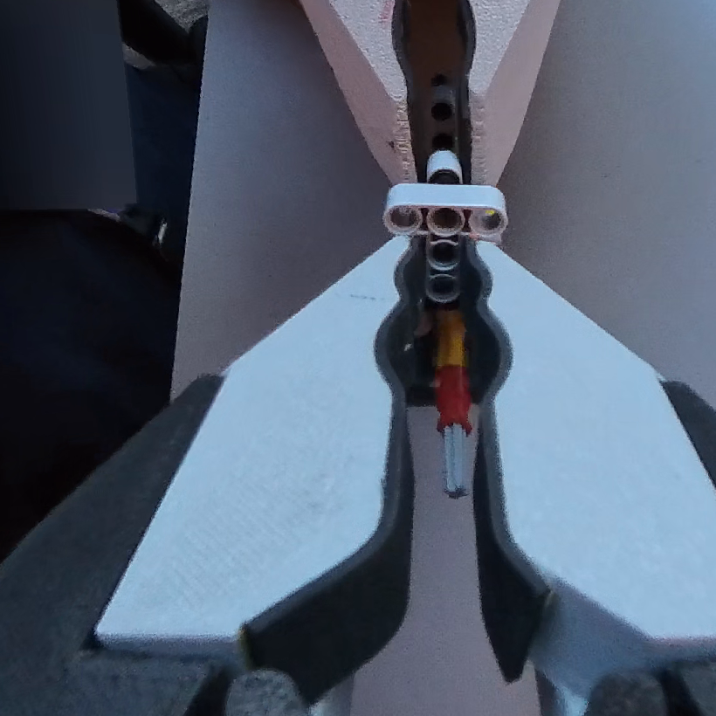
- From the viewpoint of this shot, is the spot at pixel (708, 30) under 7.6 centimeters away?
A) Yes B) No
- B
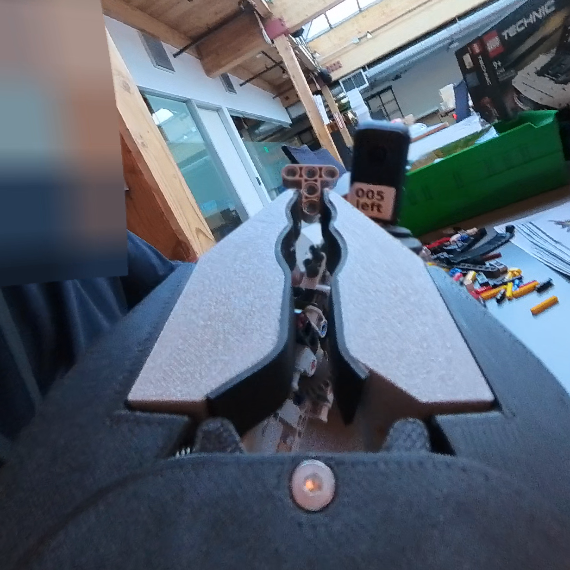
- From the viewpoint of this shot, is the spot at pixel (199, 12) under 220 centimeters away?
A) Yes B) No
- B
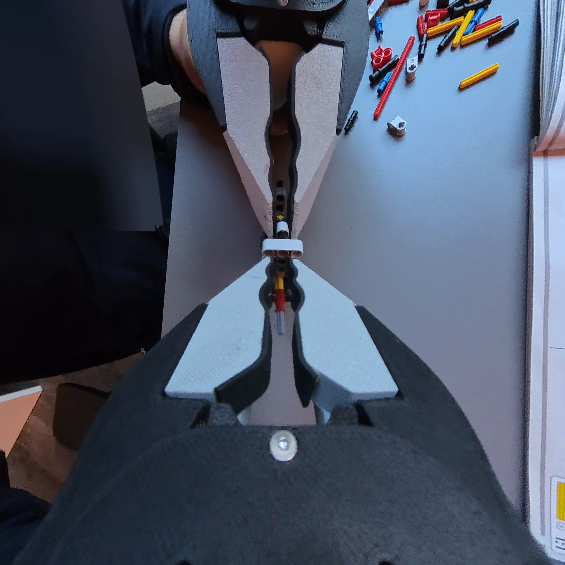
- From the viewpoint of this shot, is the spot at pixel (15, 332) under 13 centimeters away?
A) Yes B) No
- B
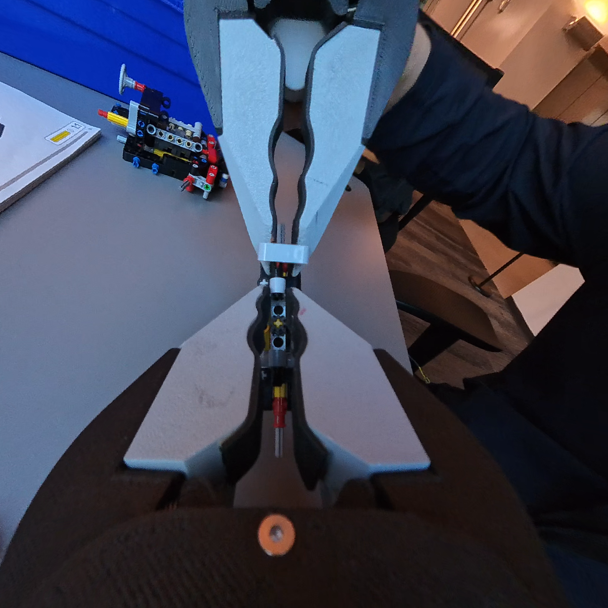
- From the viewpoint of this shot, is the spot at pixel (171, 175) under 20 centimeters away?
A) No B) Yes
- A
